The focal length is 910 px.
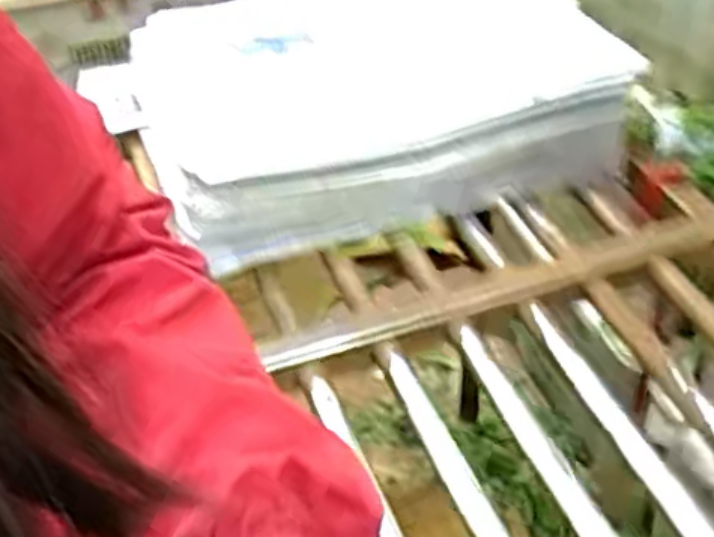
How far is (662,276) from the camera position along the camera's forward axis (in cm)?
71.9

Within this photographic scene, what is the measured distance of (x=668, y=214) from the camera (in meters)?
0.787

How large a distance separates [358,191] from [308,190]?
42mm

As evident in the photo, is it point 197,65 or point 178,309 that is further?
point 197,65

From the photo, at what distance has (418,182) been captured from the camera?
760 mm

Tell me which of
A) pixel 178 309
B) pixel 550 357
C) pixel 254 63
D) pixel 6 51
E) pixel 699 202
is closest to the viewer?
pixel 6 51

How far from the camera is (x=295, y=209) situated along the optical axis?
731 mm

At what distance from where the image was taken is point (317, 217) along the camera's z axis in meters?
0.739

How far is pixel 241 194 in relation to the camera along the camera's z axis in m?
0.714

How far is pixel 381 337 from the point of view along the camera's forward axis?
2.271 feet

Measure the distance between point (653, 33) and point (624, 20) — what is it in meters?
0.053

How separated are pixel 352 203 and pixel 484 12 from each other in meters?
0.239

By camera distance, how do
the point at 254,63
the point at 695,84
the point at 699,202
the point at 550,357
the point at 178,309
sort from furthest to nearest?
1. the point at 695,84
2. the point at 254,63
3. the point at 699,202
4. the point at 550,357
5. the point at 178,309

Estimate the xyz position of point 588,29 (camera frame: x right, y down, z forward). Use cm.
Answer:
(22.2, -22.9, 86.5)

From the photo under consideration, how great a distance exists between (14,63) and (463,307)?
474 millimetres

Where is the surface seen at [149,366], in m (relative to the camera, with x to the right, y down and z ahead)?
(-0.078, 0.037, 0.348)

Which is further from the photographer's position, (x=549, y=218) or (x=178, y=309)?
(x=549, y=218)

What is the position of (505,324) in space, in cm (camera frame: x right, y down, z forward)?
(11.4, 4.3, 70.4)

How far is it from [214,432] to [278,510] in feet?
0.125

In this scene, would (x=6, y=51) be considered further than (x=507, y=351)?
No

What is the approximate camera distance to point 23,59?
30.2 cm

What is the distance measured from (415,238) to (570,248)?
0.132 m

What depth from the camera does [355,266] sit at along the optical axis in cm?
75.7
